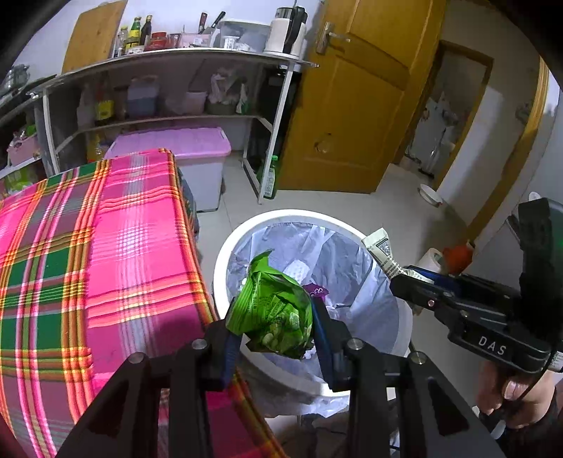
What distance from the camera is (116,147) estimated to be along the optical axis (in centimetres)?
65.3

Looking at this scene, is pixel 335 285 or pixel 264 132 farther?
pixel 264 132

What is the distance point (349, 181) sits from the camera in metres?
1.339

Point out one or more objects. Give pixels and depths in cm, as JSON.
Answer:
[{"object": "white trash bin", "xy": [225, 247], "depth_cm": 22.6}, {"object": "crumpled green snack bag", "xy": [273, 315], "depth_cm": 9.8}]

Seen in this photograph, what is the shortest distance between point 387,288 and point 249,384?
0.222m

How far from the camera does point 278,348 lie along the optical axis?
0.305 feet

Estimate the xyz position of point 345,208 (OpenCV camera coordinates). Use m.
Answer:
(0.409, -0.235, 1.275)

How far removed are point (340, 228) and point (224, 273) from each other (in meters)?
0.189

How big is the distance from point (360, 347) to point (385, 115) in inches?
55.05

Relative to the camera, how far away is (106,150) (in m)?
0.776

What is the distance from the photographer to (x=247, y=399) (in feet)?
0.379

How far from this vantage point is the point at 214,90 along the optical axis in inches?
30.90

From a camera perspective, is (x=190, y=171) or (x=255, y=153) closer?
(x=190, y=171)

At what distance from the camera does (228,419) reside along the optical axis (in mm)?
101

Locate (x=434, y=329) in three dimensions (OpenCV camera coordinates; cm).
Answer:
(70.5, 37.8, 74.3)

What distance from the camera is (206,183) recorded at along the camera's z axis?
838 millimetres

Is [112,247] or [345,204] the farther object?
[345,204]

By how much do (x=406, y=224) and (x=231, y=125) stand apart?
1.343 m
